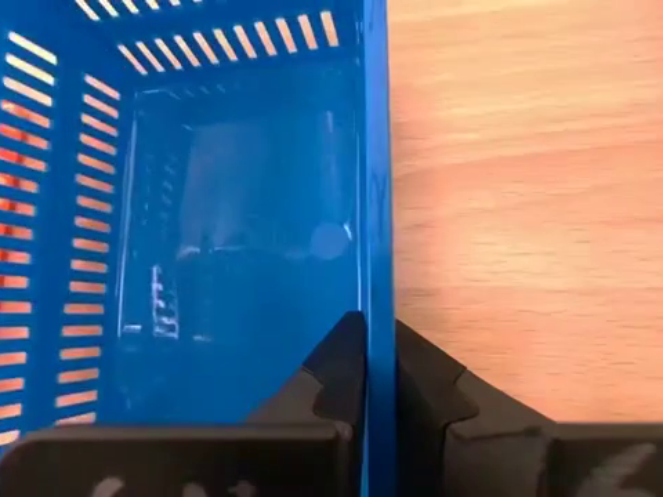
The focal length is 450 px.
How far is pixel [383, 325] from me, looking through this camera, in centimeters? 7.8 cm.
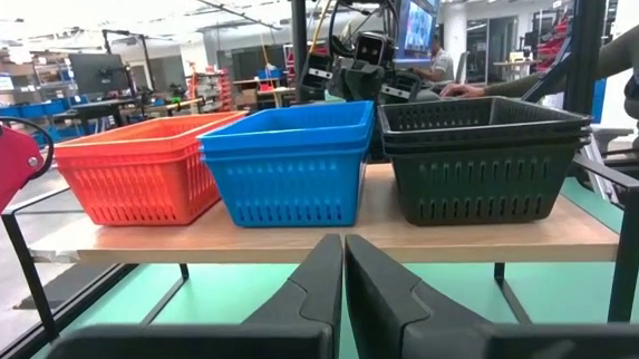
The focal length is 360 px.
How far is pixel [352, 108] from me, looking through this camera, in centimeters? 36.9 cm.
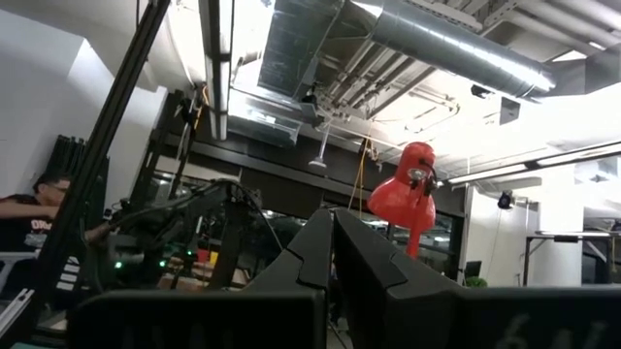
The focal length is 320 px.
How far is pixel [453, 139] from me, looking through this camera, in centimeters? 393.7 cm.
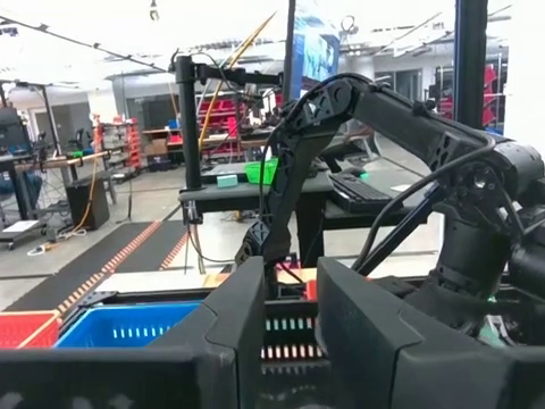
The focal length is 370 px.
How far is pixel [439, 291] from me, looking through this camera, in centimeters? 36.1 cm.
